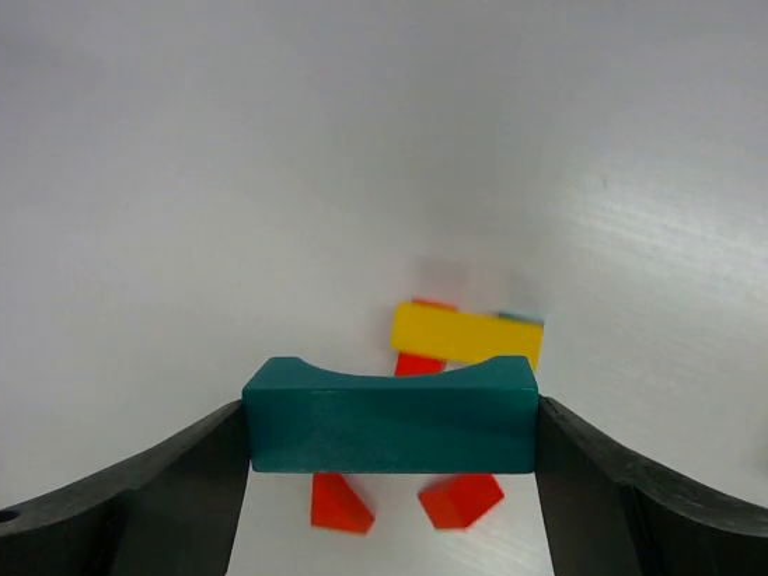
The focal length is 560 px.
**Towing the yellow bar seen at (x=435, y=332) and the teal block seen at (x=460, y=421) away from the lens together, is the yellow bar the trailing one?**
no

**If the two were slid sideways, each keeping its distance from the camera, until they overlapped in the picture, which of the yellow bar or the teal block seen at (x=460, y=421) would be partly hidden?**
the yellow bar

